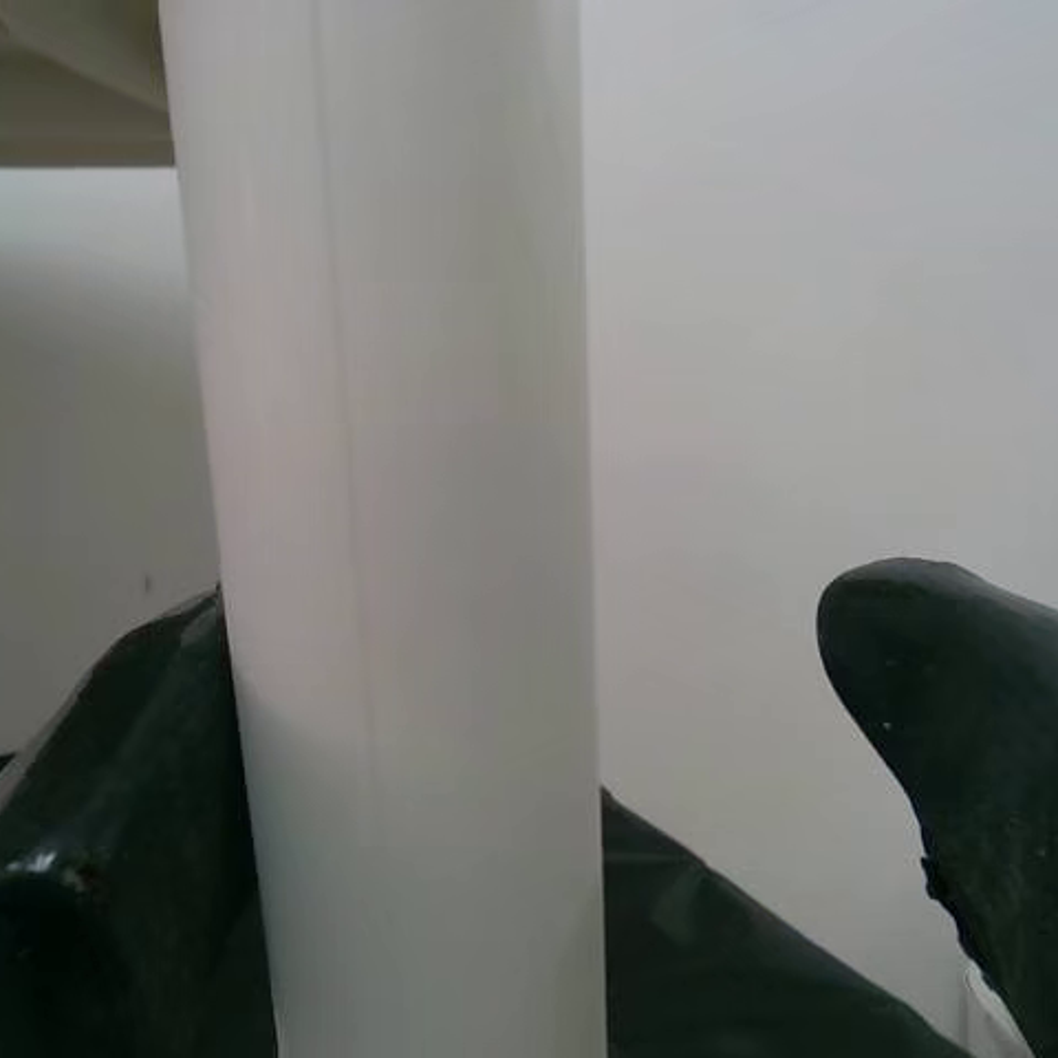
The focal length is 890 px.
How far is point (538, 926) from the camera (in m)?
0.078
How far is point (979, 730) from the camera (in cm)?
7.3
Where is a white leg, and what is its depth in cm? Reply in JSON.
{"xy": [378, 153], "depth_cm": 6.3}
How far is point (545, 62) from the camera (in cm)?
6.8
